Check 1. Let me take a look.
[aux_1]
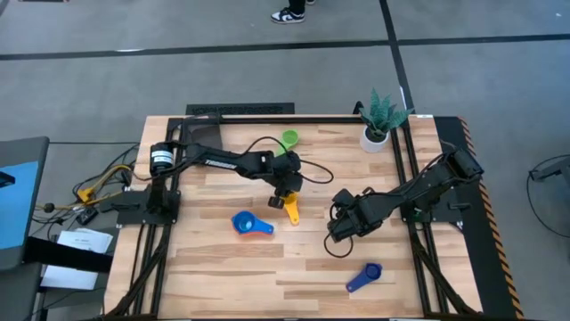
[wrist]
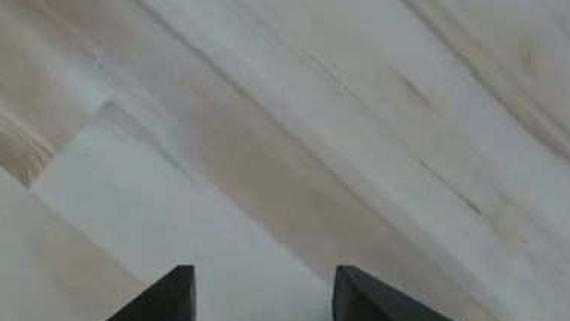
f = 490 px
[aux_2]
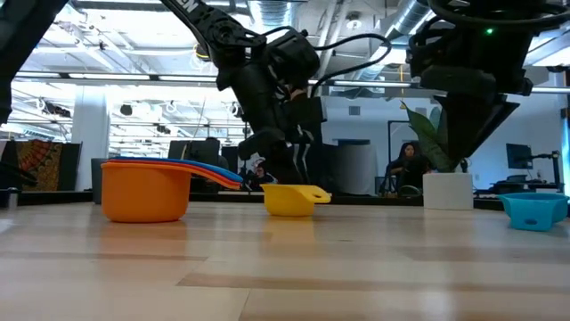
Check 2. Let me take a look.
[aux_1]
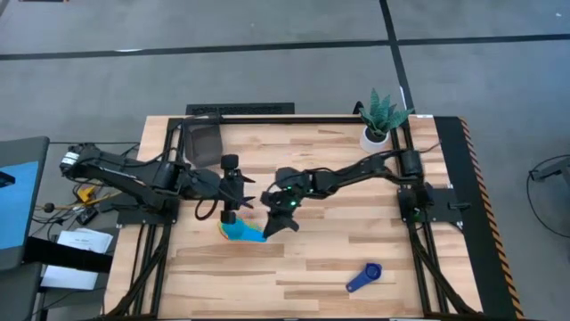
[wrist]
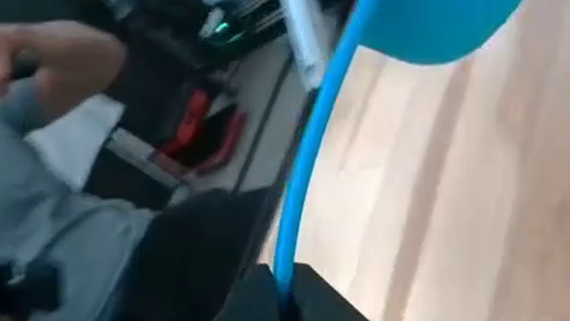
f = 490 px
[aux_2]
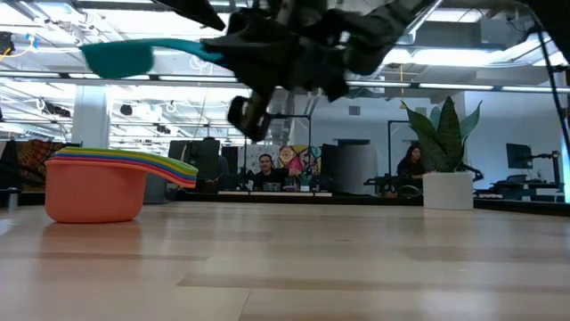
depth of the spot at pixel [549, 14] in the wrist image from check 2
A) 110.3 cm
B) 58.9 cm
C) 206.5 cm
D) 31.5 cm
D

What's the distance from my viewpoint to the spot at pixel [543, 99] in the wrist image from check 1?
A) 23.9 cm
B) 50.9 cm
A

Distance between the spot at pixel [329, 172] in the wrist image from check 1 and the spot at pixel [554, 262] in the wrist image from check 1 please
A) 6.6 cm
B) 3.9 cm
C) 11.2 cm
C

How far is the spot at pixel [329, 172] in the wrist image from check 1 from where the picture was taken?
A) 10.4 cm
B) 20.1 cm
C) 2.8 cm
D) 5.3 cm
B

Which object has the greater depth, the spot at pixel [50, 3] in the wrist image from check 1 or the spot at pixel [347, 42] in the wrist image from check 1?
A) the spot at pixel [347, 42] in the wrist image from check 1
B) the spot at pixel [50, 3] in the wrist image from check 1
A

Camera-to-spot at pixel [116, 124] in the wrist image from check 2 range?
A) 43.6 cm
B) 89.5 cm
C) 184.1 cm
C

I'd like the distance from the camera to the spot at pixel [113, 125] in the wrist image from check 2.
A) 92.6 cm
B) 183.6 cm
B

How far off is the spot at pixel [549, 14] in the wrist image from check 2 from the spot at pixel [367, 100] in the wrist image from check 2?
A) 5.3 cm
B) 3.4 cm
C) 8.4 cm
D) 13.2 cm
D

